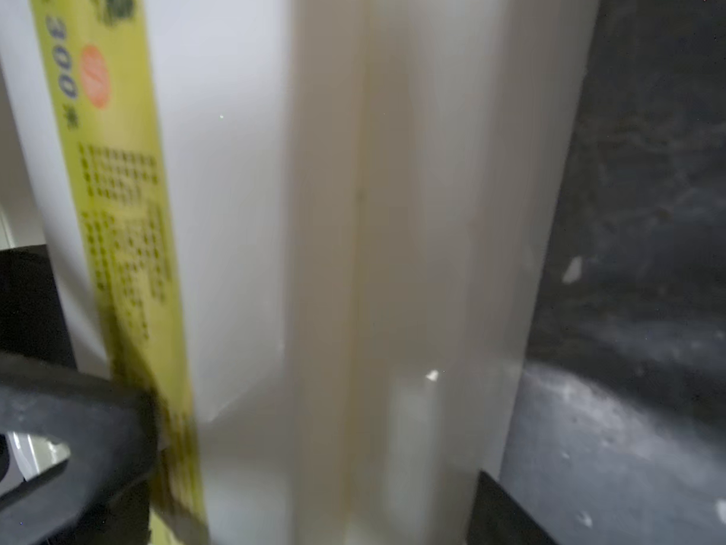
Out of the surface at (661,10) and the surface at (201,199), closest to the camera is the surface at (201,199).
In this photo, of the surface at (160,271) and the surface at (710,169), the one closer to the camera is the surface at (160,271).
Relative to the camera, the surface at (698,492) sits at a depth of 10.9 cm.
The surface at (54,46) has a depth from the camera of 5.9 cm.
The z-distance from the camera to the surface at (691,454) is 10.7 cm.
